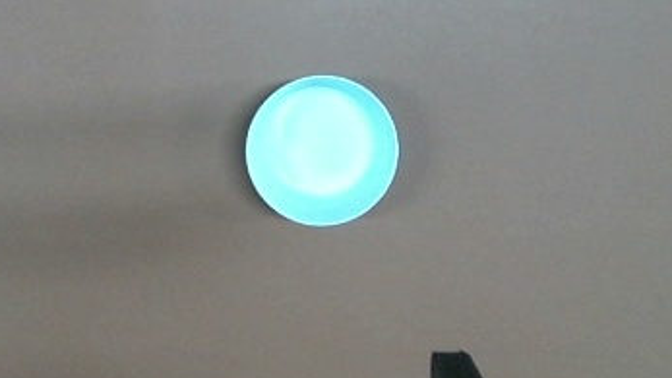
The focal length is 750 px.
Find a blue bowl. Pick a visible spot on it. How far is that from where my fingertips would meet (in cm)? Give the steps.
Where the fingertips would meet: at (211, 367), depth ≈ 16.4 cm
Blue bowl: at (322, 138), depth ≈ 61.0 cm
Ahead = object depth - fingertip depth = 61.0 - 16.4 = 44.6 cm
Right of the fingertips ≈ 6.1 cm
Down from the fingertips ≈ -2.4 cm
Distance = √(ahead² + right² + down²) = √(44.6² + 6.1² + (-2.4)²) = 45.1 cm
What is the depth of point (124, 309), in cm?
62.9
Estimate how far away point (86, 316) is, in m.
0.63
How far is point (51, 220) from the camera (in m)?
0.62
